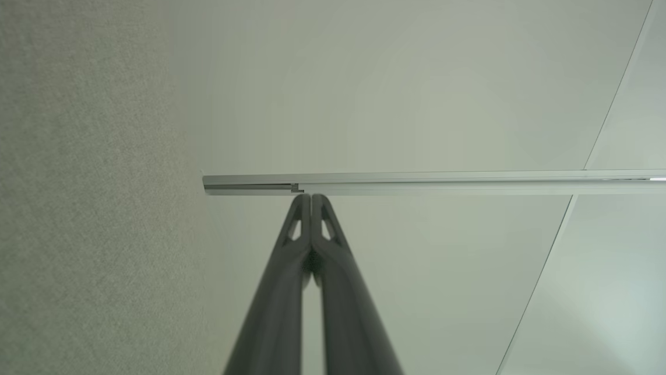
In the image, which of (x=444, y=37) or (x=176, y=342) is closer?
(x=176, y=342)

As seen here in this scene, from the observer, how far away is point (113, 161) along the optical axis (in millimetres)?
211

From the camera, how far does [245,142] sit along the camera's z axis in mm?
623

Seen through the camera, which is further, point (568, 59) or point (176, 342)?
point (568, 59)

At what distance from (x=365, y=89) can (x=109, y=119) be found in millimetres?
465

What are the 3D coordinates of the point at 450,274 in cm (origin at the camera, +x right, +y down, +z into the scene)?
(31.7, 23.5, 78.9)

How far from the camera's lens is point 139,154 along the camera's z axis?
24.4 centimetres

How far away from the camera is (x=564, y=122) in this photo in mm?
625

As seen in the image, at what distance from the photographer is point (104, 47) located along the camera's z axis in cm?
20.2

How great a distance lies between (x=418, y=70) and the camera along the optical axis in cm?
56.5

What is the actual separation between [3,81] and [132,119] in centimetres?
10.9

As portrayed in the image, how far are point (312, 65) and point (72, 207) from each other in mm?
478

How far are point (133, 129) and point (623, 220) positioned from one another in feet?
3.518

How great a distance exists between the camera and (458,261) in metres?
0.773

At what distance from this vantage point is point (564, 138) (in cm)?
64.3

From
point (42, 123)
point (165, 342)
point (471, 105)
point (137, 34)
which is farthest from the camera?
point (471, 105)

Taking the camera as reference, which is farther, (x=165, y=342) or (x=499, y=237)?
(x=499, y=237)

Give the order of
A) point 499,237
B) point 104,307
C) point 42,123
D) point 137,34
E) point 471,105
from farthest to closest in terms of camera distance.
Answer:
point 499,237 → point 471,105 → point 137,34 → point 104,307 → point 42,123

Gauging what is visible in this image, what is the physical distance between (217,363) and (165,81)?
1.356 ft

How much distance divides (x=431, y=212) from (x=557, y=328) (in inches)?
23.64

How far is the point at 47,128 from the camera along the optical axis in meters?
0.154

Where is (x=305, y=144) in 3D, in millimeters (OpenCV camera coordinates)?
(-62, -94, 627)

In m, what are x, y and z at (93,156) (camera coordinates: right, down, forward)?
(-0.170, -0.022, 0.190)
